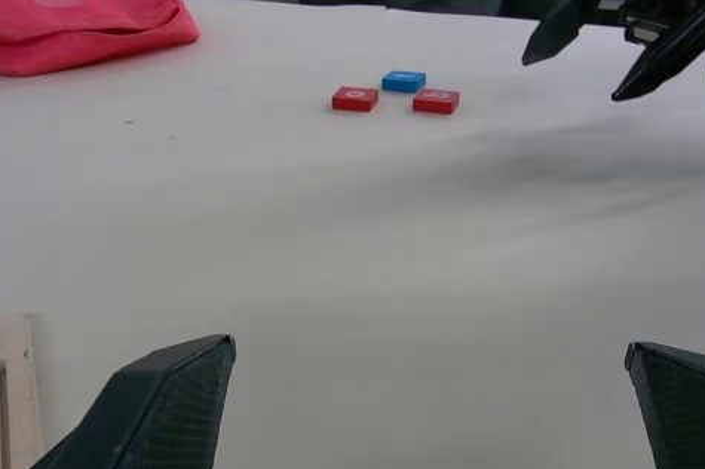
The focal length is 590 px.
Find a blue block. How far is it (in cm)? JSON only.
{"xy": [402, 82], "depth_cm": 48.0}
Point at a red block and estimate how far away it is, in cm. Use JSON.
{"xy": [348, 98], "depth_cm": 43.6}
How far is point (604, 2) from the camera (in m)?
0.39
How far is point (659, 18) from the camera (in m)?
0.34
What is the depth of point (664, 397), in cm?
9.1
